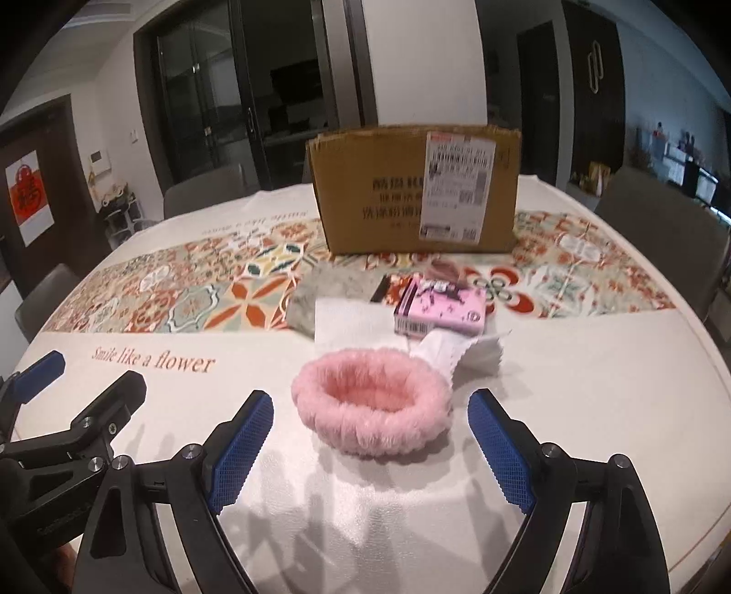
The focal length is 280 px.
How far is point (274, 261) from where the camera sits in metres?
0.37

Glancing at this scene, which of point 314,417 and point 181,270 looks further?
point 181,270

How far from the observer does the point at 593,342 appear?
7.81 inches

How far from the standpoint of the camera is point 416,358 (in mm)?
153

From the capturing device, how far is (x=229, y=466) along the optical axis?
7.1 centimetres

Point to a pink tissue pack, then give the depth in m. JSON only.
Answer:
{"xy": [441, 311], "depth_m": 0.214}

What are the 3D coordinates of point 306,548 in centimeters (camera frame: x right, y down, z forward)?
(-3.6, 13.3, 11.7)

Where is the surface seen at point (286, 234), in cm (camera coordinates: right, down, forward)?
(-13.9, -13.4, 44.3)

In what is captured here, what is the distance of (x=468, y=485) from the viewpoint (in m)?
0.14

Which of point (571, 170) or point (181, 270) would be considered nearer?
point (181, 270)

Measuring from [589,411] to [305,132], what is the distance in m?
3.58

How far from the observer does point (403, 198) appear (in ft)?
0.95

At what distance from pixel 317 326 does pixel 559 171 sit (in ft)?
9.63

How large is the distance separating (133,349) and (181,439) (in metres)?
0.18

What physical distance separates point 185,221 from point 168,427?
0.74 metres

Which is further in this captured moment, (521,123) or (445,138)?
(521,123)

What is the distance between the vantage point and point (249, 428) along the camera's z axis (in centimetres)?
8.9

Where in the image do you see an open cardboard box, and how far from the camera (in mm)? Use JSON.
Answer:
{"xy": [414, 192], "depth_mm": 283}

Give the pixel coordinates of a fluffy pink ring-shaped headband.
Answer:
(373, 405)

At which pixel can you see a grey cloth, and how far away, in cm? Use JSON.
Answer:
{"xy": [329, 290], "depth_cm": 27.9}

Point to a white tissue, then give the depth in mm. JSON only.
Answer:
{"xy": [352, 320], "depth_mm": 233}

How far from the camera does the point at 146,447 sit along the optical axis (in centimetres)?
16.6
